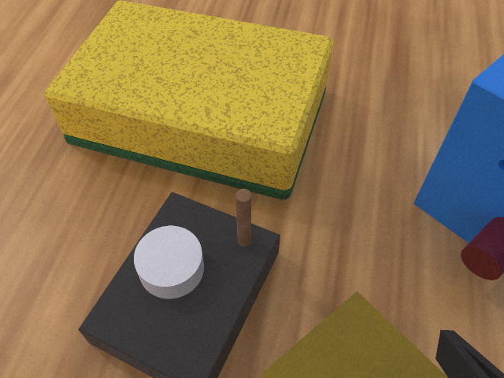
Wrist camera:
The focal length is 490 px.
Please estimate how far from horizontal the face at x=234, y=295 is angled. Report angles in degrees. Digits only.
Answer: 0
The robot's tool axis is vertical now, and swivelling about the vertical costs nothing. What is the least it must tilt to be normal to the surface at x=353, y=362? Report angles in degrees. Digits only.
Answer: 0
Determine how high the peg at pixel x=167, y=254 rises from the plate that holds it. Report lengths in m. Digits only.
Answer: 0.01
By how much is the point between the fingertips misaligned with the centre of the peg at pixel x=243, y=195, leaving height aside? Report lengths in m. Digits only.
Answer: 0.06
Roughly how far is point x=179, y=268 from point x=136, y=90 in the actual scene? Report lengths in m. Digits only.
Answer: 0.08
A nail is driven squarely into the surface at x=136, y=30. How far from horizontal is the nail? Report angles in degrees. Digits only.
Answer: 90
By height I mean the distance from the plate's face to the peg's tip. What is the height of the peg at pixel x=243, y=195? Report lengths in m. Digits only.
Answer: 0.03
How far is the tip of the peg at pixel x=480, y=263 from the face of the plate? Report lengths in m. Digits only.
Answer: 0.02
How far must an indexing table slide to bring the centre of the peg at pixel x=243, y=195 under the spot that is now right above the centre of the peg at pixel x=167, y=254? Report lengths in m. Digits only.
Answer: 0.03
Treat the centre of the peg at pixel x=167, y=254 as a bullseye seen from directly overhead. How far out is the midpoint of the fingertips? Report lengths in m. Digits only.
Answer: 0.05
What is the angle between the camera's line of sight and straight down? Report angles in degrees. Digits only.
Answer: 36
